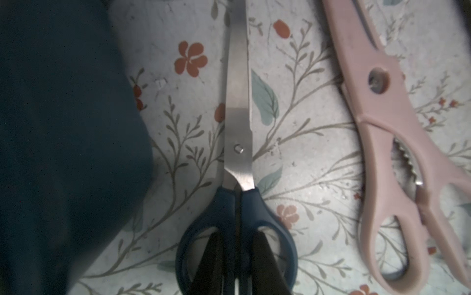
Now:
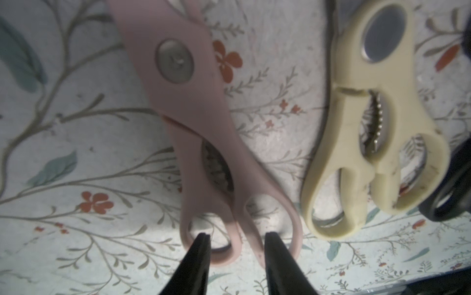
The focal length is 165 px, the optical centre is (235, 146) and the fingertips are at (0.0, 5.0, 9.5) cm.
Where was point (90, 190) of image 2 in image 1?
[284, 203]
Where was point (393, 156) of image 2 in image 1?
out of view
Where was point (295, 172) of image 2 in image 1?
[465, 165]
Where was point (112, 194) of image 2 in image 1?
[300, 206]
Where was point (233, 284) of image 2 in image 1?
out of view
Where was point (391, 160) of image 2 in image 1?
out of view
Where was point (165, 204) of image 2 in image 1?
[341, 215]
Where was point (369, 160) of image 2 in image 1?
out of view
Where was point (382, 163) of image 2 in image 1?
out of view
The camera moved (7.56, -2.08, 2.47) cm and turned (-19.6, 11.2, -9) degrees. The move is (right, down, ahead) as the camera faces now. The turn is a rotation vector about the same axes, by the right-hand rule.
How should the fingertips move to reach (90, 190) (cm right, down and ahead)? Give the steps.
In image 1: (284, 203)
Lens distortion: small
Corrected for the turn = (284, 203) rotated by (19.6, -11.2, 9) degrees = (244, 147)
Shift in x = 244 - 90 = 154 px
Pixels from centre = 244 - 235 = 9 px
Depth = (focal length * move right - pixels from centre * move ahead) / shift = (165 * 7.56 - 9 * 2.47) / 154 = (1247.4 - 22.23) / 154 = 1225.17 / 154 = 8.0 cm
Right of the camera: about -7.1 cm
Down from the camera: about 2.0 cm
Offset = (right, down, depth) - fingertips = (-7.1, 2.0, 8.0) - (0.0, 5.0, 9.5) = (-7.1, -3.0, -1.5) cm
Between the fingers? no
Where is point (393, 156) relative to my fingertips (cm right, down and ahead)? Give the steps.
In image 1: out of view, so can't triangulate
Depth: about 8.3 cm
Right of the camera = (x - centre x) * depth / focal length = (393 - 235) * 8.3 / 165 = 7.9 cm
Down from the camera = (y - centre y) * depth / focal length = (156 - 146) * 8.3 / 165 = 0.5 cm
Offset = (right, down, depth) - fingertips = (7.9, 0.5, 8.3) - (0.0, 5.0, 9.5) = (7.9, -4.5, -1.2) cm
Between the fingers? no
